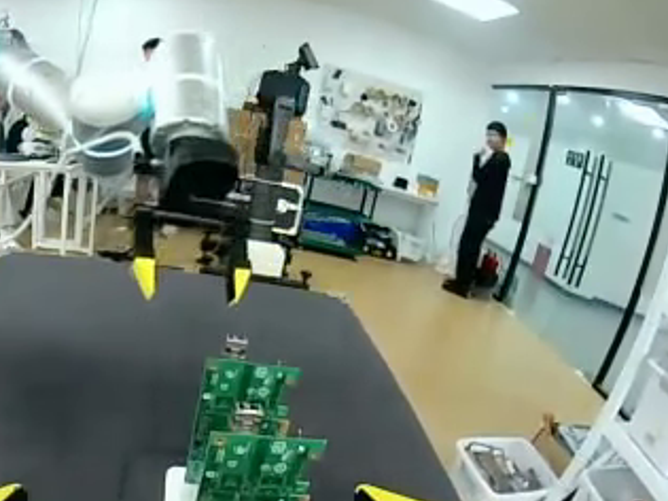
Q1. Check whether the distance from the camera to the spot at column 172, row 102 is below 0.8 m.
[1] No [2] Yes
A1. [2] Yes

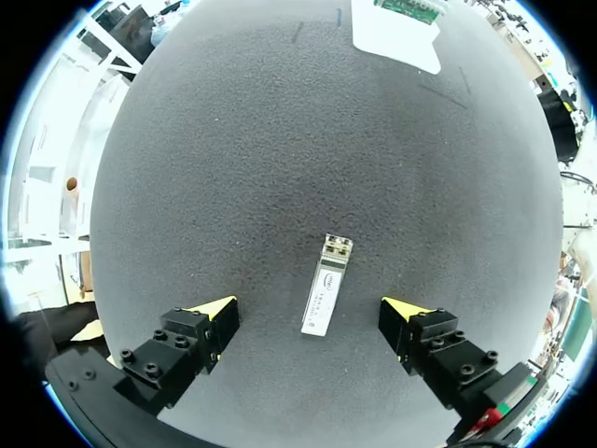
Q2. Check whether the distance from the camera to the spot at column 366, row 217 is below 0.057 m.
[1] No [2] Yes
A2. [1] No

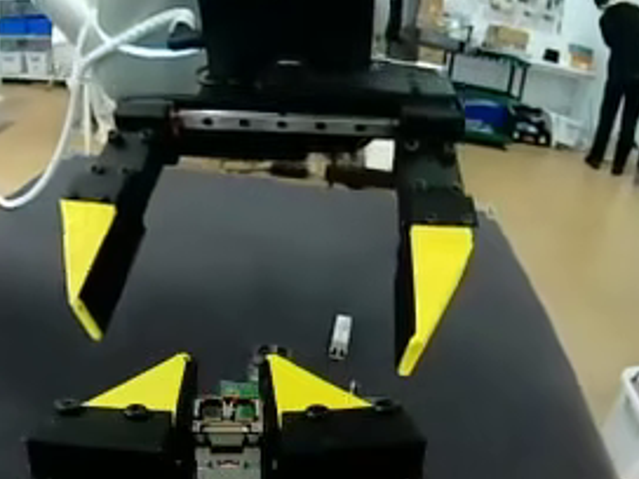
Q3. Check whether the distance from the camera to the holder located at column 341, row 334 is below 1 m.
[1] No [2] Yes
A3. [2] Yes

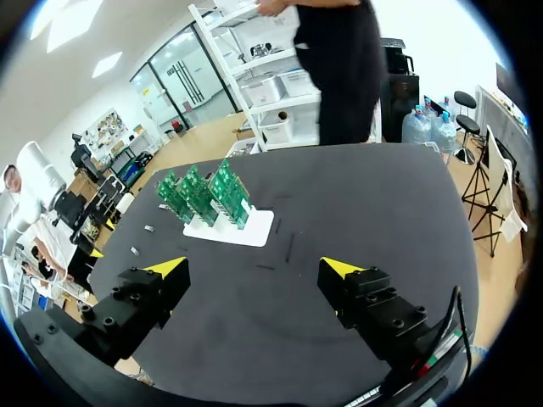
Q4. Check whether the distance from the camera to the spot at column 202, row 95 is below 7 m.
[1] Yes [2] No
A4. [1] Yes

